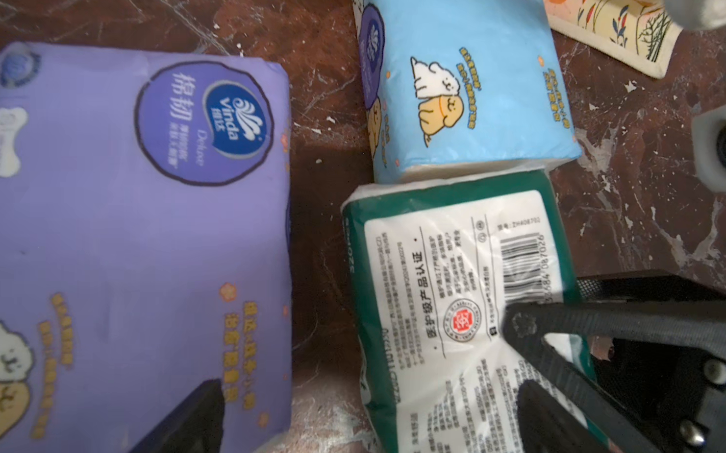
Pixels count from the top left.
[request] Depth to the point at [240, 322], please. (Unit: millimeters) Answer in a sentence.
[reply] The point at [240, 322] lies at roughly 113 millimeters from the camera.
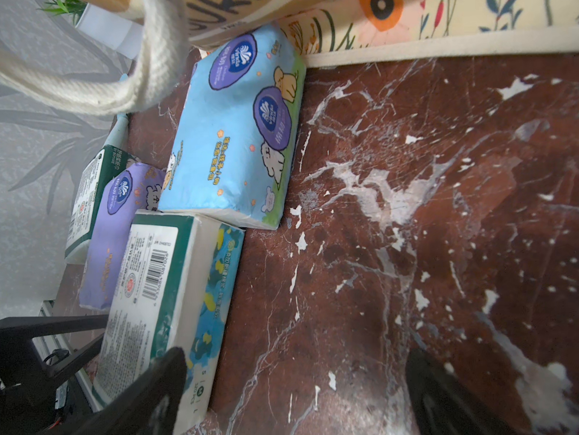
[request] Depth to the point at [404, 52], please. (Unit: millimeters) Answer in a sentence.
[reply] The point at [404, 52] lies at roughly 161 millimeters from the camera.
